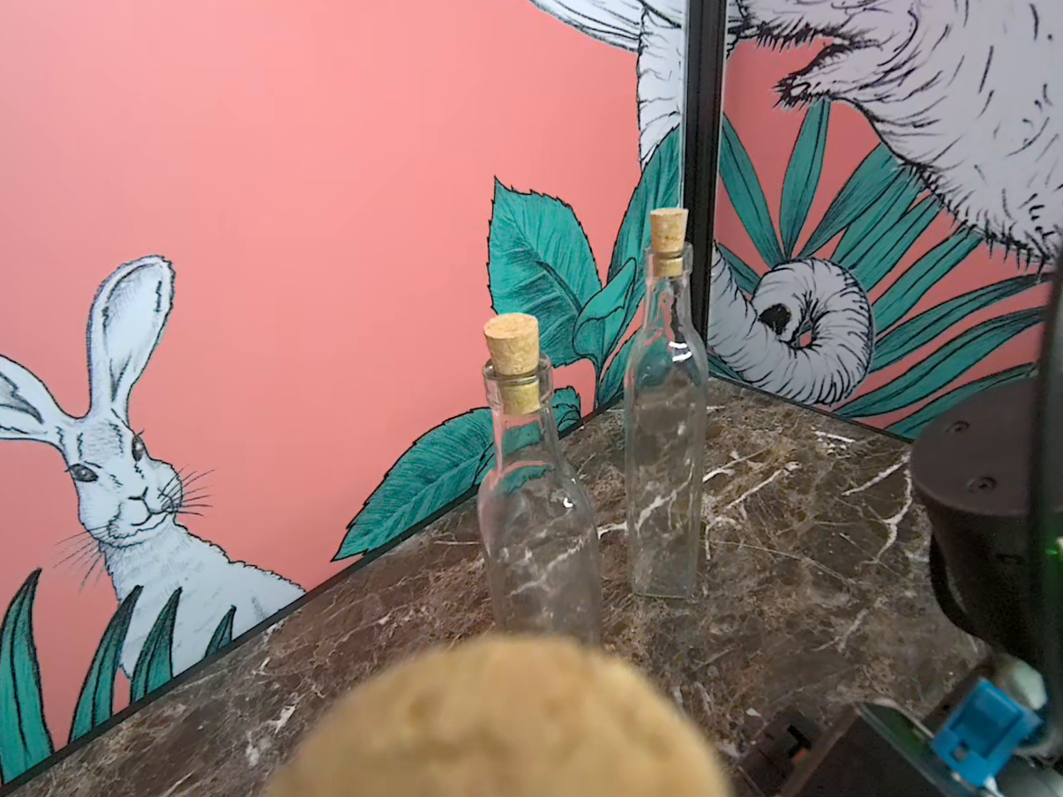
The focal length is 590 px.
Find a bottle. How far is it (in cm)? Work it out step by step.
Position in the image: (535, 505)
Opposite edges: (479, 489), (574, 475)
Span in pixels = √((574 - 479)² + (489 - 475)²) = 96 px
Actual span ≈ 4.4 cm
Depth = focal length · actual span / span in pixels = 590 · 4.4 / 96 = 27.0 cm
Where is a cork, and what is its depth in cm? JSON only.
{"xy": [512, 332], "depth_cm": 23.8}
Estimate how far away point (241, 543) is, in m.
0.50
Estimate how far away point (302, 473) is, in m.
0.52
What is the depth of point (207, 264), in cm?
42.0
